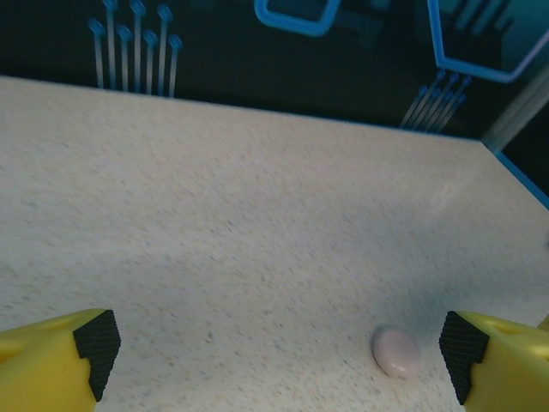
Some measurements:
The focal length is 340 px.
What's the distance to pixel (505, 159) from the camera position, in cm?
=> approximately 82.1 cm
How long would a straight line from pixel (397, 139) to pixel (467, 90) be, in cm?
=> approximately 20.3 cm
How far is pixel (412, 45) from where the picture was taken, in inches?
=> approximately 24.3 in
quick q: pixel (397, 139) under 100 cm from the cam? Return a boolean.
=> true
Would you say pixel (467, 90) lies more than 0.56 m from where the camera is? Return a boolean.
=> true
